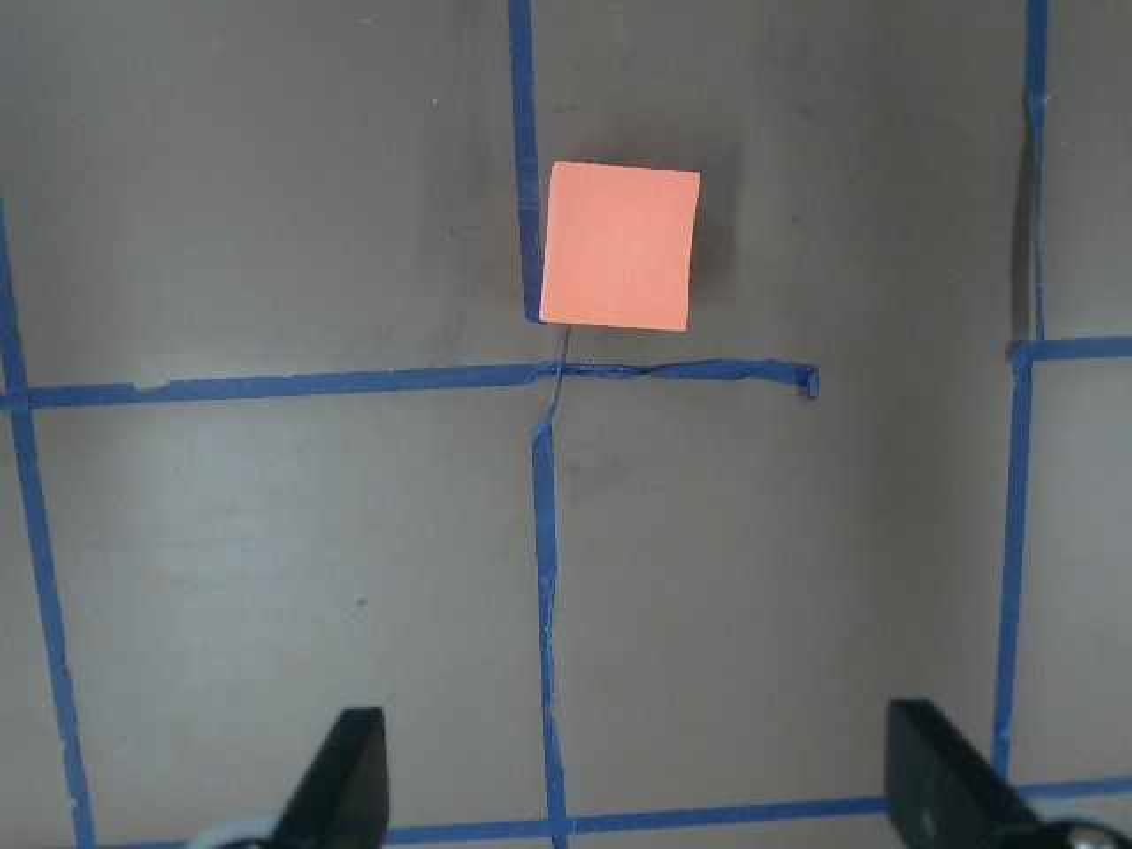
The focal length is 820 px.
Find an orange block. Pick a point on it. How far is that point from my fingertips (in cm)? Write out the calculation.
Where the fingertips would meet: at (630, 723), depth ≈ 16.0 cm
Orange block: at (619, 221), depth ≈ 32.4 cm
Forward = object depth - fingertip depth = 32.4 - 16.0 = 16.4 cm
Right of the fingertips ≈ 0.8 cm
Down from the fingertips ≈ -13.9 cm
Total distance = √(forward² + right² + down²) = √(16.4² + 0.8² + (-13.9)²) = 21.5 cm
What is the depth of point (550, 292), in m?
0.327
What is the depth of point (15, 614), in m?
0.400
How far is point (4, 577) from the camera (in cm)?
39.7
